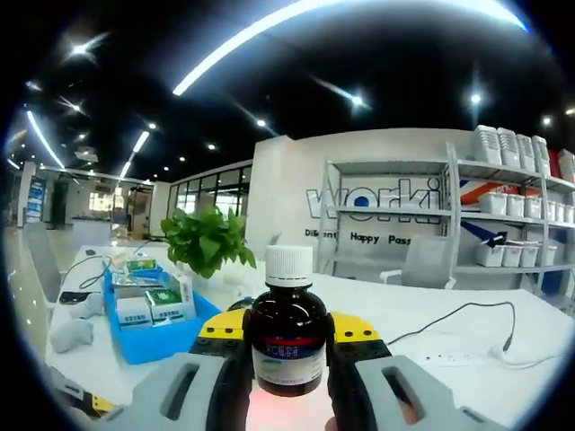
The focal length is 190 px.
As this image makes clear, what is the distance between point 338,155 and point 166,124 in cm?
340.1

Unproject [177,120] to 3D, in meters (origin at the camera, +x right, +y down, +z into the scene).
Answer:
(-2.287, -1.954, 2.788)

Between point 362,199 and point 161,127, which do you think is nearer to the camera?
point 362,199

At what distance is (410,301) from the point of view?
587mm

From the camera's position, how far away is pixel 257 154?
3.33m

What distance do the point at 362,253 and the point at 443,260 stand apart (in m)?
1.23

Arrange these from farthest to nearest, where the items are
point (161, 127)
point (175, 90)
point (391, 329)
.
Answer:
1. point (161, 127)
2. point (175, 90)
3. point (391, 329)

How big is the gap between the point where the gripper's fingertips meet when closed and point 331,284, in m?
0.78

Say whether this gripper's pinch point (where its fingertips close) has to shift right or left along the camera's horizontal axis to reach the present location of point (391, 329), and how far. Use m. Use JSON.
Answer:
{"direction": "right", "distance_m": 0.247}

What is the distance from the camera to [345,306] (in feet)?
1.91

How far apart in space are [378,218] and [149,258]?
246.5cm

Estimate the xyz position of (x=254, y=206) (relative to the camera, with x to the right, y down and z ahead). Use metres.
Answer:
(-0.704, -0.249, 3.253)

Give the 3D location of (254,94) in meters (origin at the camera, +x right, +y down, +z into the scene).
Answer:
(-0.602, -1.881, 2.324)

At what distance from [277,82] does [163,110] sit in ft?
7.14

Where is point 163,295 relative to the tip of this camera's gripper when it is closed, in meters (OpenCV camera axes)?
(-0.296, 0.107, 0.189)

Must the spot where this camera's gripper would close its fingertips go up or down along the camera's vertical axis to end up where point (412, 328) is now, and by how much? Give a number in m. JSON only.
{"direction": "down", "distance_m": 0.239}

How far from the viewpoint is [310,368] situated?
8.7 cm

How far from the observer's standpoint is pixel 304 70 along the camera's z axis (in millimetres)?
1795

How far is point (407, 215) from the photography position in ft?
7.13

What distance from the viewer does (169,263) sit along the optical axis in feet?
2.81

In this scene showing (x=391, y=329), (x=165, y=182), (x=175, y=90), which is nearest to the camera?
(x=391, y=329)

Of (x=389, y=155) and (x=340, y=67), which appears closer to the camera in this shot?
(x=340, y=67)

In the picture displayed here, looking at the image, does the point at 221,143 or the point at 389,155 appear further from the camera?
the point at 221,143

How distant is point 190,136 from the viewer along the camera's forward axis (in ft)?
11.19

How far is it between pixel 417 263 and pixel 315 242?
161.5 cm

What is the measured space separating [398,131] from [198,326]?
3003 mm

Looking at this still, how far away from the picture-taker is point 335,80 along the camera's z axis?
1.91 meters
